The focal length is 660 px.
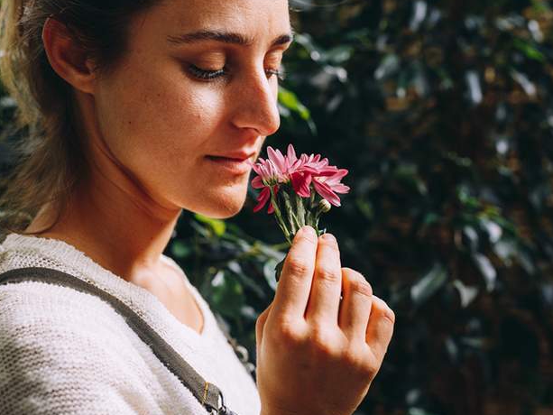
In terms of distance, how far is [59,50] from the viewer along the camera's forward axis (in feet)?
2.36

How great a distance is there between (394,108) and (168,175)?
59.3 inches

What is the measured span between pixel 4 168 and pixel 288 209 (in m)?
0.74

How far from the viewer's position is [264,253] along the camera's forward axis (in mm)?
1057

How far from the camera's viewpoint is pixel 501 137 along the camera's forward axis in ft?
5.29

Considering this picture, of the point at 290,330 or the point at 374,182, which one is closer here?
the point at 290,330

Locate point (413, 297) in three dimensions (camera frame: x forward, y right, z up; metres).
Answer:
(1.38, 0.29, -0.19)

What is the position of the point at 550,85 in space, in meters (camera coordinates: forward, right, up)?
(1.62, 0.69, 0.31)

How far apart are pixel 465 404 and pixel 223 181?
4.36ft

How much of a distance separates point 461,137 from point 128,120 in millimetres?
1241

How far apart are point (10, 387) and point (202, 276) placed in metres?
0.64

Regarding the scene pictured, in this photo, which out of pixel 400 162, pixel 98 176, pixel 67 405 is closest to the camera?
pixel 67 405

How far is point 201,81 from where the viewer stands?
66 centimetres

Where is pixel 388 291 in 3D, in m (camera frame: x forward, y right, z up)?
(1.51, 0.26, -0.19)

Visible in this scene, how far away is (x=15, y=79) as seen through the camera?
92 centimetres

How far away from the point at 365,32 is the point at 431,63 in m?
0.29

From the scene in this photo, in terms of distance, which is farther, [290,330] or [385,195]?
[385,195]

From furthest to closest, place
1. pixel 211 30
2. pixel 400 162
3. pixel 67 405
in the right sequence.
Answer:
pixel 400 162 > pixel 211 30 > pixel 67 405

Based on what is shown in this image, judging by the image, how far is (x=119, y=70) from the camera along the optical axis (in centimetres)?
67

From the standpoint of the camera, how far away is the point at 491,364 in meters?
1.62

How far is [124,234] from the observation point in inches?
30.1

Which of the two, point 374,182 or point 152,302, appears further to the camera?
point 374,182

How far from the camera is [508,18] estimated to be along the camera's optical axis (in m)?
1.65
